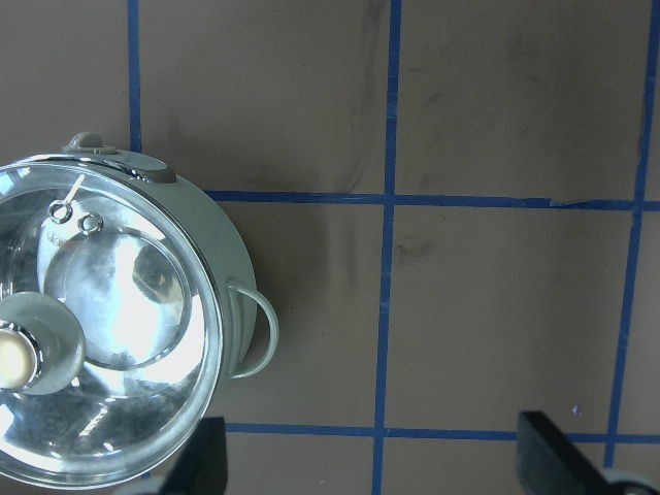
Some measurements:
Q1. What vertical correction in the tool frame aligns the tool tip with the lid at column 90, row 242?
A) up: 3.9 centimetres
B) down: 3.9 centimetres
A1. A

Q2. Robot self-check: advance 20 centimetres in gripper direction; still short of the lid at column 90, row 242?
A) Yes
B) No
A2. A

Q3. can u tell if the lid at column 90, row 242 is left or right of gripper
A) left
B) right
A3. A

